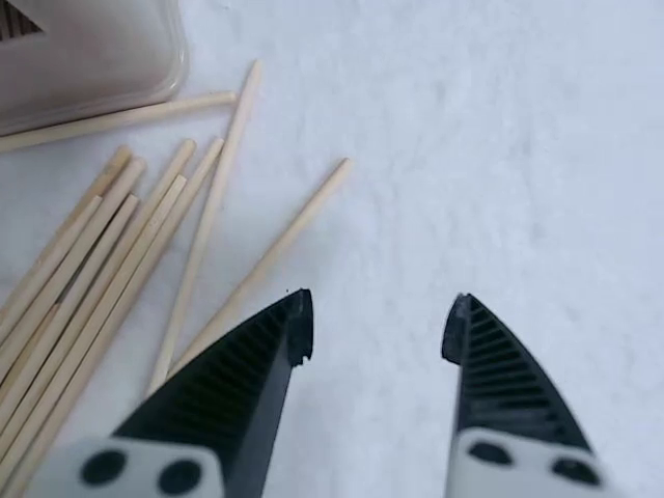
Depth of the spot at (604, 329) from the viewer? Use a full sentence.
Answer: The spot at (604, 329) sits 20.4 cm from the camera.
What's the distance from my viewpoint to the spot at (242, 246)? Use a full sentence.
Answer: Seen from the camera, the spot at (242, 246) lies at a depth of 20.4 cm.
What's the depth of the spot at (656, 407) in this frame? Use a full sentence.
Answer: From the look of it, the spot at (656, 407) is 20.1 cm from the camera.
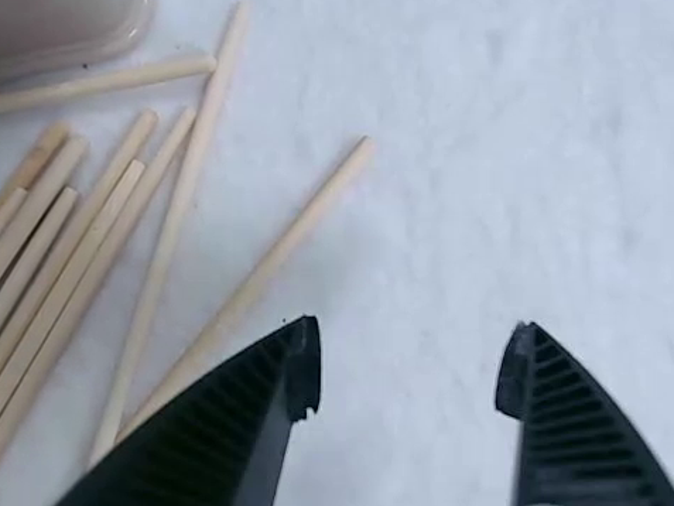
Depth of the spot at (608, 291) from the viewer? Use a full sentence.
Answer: The spot at (608, 291) sits 20.4 cm from the camera.
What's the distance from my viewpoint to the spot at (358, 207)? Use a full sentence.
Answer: Seen from the camera, the spot at (358, 207) lies at a depth of 20.4 cm.
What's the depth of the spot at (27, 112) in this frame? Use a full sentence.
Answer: From the look of it, the spot at (27, 112) is 20.3 cm from the camera.
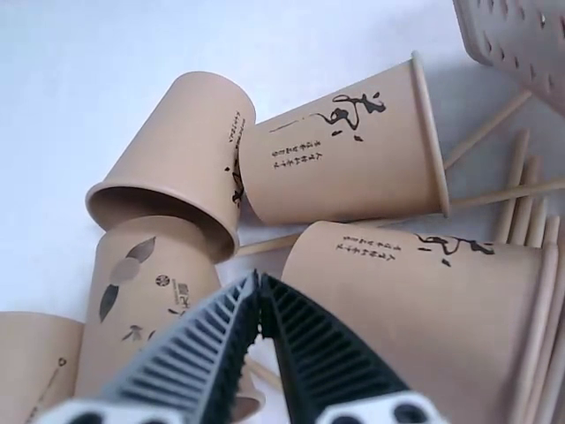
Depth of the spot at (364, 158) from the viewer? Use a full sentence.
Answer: The spot at (364, 158) sits 15.5 cm from the camera.
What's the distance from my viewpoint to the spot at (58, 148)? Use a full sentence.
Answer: Seen from the camera, the spot at (58, 148) lies at a depth of 26.6 cm.
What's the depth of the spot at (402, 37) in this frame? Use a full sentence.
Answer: From the look of it, the spot at (402, 37) is 24.6 cm from the camera.
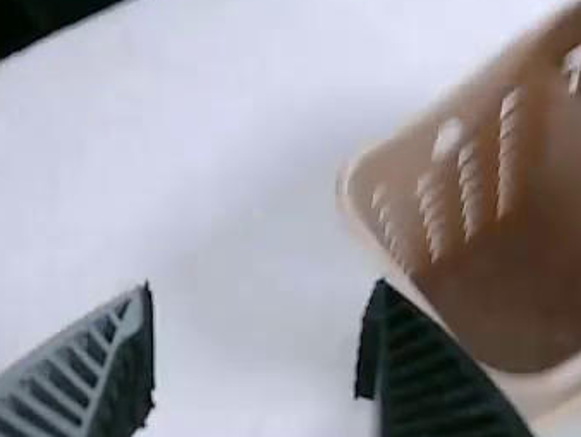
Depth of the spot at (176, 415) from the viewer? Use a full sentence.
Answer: The spot at (176, 415) sits 34.6 cm from the camera.
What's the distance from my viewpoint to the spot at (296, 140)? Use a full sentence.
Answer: Seen from the camera, the spot at (296, 140) lies at a depth of 38.5 cm.
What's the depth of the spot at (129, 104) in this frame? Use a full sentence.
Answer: From the look of it, the spot at (129, 104) is 40.8 cm from the camera.
